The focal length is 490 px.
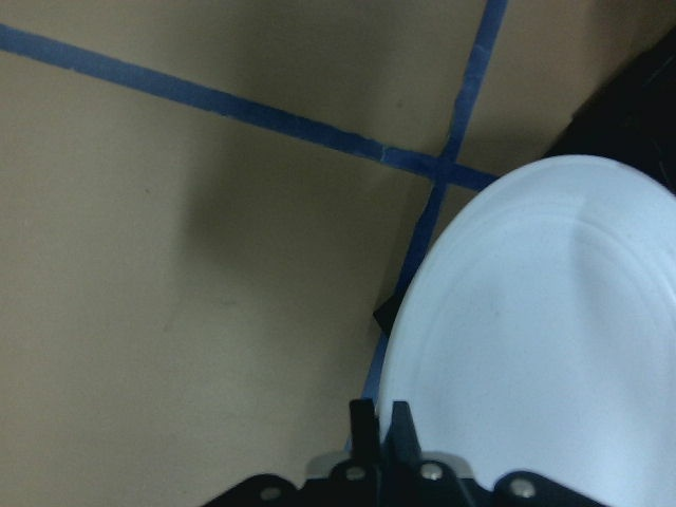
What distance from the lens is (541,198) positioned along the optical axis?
206 mm

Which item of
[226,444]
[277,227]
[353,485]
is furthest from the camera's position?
[226,444]

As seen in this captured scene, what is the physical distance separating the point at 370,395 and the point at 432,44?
0.177 m

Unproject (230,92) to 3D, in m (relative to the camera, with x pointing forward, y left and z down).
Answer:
(0.212, 0.048, -0.071)

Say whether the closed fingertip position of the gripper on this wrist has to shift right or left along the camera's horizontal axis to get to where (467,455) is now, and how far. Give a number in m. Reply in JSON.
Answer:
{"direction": "right", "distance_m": 0.042}

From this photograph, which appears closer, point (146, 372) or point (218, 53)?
point (218, 53)

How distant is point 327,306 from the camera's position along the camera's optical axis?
0.804 ft

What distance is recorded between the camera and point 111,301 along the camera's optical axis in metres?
0.225

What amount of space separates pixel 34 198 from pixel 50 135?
0.028 metres

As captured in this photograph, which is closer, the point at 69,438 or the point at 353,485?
the point at 353,485

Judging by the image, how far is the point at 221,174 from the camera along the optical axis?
8.65 inches

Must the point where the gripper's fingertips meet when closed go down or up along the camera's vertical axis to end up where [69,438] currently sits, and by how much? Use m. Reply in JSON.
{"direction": "down", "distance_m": 0.032}

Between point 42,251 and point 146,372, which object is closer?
point 42,251

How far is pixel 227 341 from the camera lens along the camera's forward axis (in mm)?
240

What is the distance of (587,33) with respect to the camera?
0.234 metres

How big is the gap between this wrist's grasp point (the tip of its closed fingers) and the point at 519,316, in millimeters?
93

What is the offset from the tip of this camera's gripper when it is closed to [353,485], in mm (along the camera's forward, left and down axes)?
(-51, 10, -6)

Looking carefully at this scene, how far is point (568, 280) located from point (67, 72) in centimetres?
23.3

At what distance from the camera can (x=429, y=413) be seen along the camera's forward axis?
0.203m

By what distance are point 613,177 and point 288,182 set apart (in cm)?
14.1

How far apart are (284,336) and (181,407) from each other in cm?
6.2

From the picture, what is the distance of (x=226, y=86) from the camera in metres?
0.211

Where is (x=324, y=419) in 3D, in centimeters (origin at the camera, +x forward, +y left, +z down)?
(26.1, 0.9, 8.8)

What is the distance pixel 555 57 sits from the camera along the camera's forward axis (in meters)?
0.234

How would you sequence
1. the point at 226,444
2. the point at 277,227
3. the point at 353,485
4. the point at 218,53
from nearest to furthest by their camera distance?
the point at 353,485 < the point at 218,53 < the point at 277,227 < the point at 226,444

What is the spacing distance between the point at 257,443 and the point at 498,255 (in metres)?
0.156

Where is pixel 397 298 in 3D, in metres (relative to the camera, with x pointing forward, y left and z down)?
(0.249, -0.029, 0.022)
